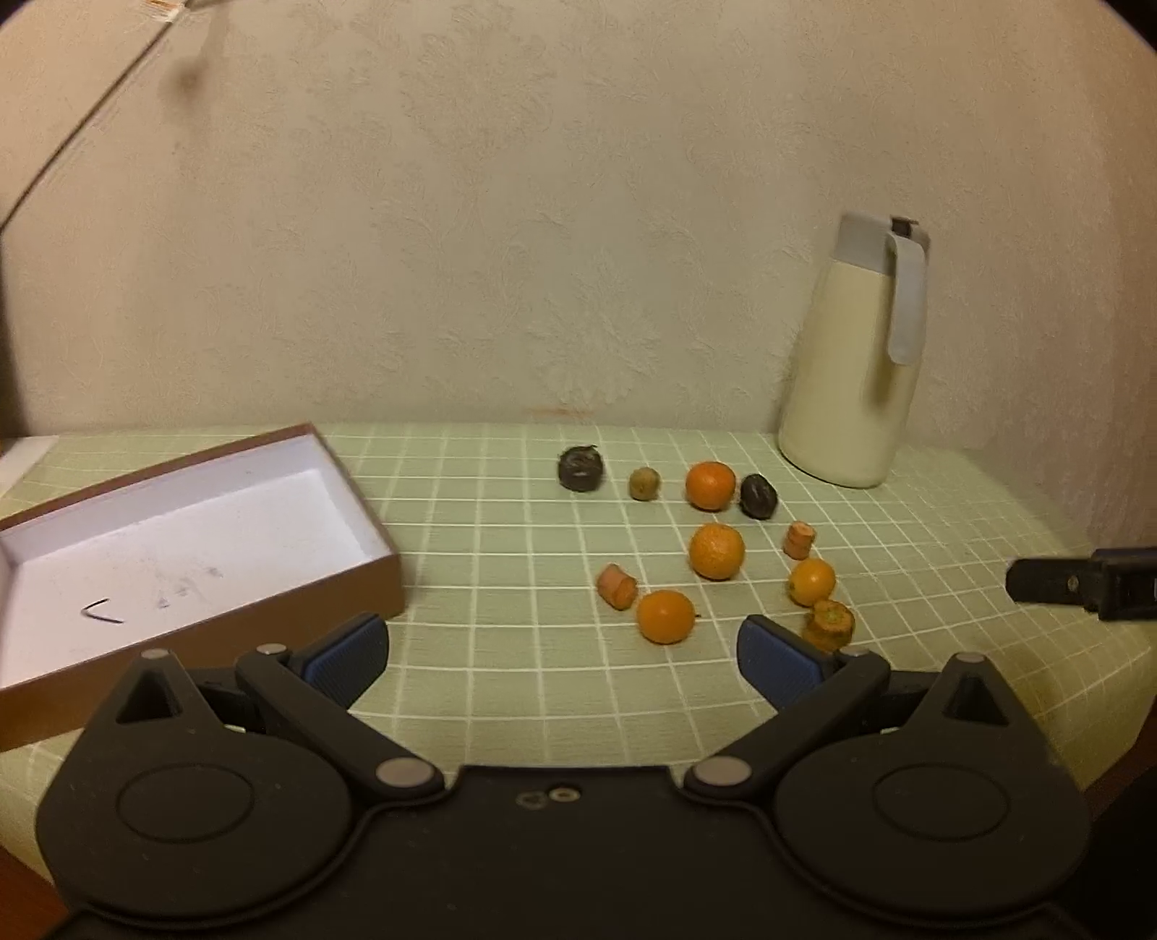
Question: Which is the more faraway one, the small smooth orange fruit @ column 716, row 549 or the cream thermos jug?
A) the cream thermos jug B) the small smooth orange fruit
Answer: A)

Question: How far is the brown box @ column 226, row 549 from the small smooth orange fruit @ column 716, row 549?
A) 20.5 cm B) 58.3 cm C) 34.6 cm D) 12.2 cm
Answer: C)

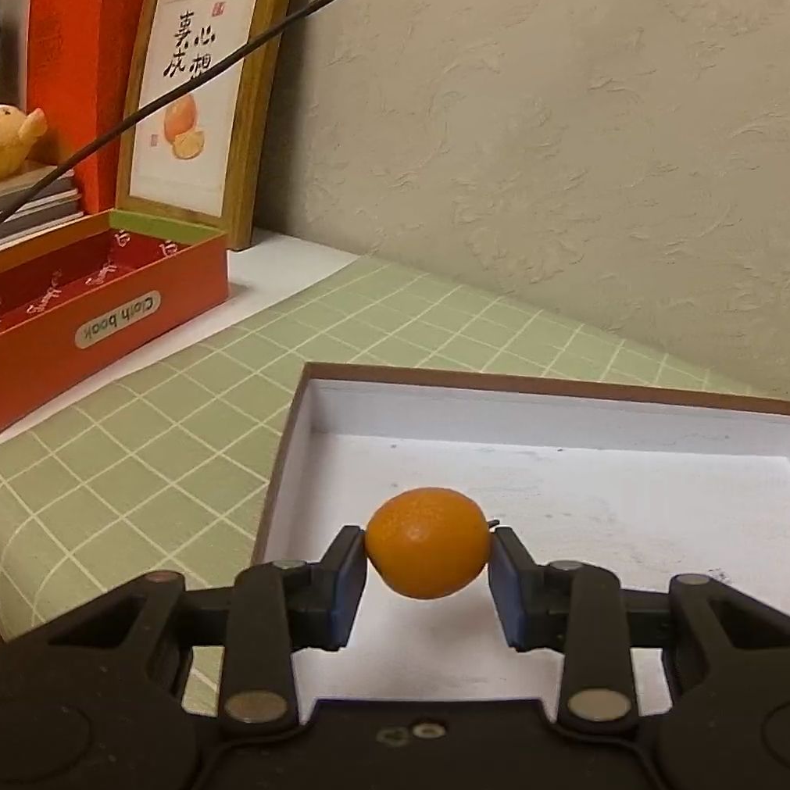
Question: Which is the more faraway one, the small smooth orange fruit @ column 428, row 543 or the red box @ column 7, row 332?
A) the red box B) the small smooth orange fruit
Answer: A)

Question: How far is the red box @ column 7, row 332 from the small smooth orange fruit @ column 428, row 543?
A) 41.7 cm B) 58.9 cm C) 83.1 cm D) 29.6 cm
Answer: D)

